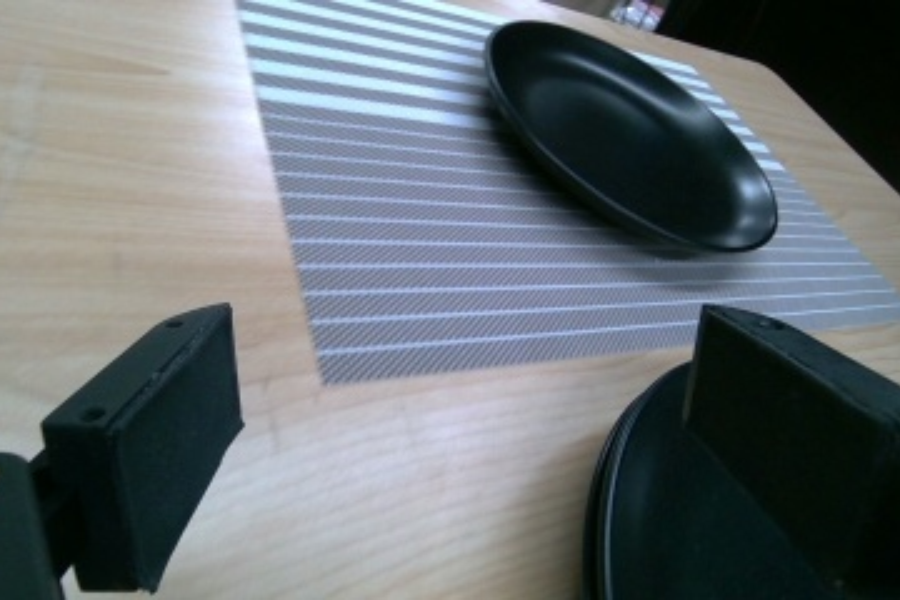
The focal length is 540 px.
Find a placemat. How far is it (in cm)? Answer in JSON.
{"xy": [468, 273], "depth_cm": 24.3}
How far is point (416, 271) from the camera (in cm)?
23.2
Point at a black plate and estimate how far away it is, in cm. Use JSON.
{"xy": [618, 131], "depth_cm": 37.3}
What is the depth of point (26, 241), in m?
0.175
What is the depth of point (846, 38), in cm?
115.6
